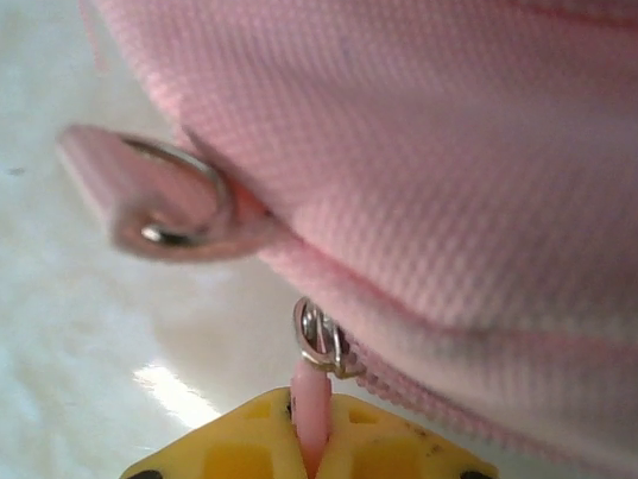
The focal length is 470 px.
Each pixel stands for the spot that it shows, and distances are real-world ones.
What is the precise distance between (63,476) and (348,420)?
127mm

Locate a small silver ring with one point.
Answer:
(319,335)

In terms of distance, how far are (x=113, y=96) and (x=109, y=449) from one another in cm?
12.6

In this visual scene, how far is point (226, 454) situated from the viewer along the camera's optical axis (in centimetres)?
7.0

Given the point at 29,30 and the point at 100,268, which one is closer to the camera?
the point at 100,268

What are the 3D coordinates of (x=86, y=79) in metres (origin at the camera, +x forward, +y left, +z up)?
(0.180, 0.091, 0.063)

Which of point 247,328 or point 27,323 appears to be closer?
point 247,328

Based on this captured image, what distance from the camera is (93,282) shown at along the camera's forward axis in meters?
0.163

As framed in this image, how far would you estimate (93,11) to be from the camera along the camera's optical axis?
0.184 metres

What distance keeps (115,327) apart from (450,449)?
0.126m

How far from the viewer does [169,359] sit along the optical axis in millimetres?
151

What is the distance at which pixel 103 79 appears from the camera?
0.177 m

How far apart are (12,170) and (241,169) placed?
0.146 m

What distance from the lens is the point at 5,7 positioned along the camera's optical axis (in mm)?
199

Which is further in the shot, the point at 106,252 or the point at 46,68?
the point at 46,68

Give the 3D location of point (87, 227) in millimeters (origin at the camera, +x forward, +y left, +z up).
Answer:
(168, 84, 4)

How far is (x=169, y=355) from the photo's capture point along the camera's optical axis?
0.151m

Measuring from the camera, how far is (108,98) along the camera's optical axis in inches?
6.90
